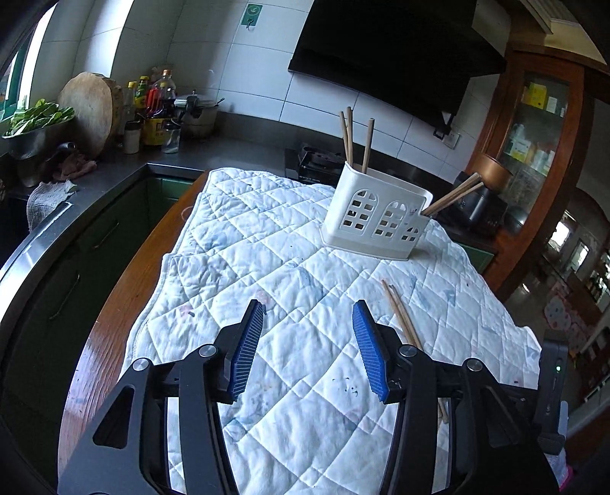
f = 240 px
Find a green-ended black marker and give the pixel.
not found
Can you tell if pixel [142, 135] is closer to the camera than pixel [215, 124]? (yes/no)
yes
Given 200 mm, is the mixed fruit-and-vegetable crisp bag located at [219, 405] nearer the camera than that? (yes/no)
not in this picture
quick q: the pot located at [196, 114] under 2000 mm from the cam? (yes/no)
yes
What's the distance from my viewpoint to the white quilted cloth located at [243, 243]? Give it in mm.
352 mm
Now find how far pixel [398, 225] is from pixel [354, 219]. Give it in mm.
85 mm
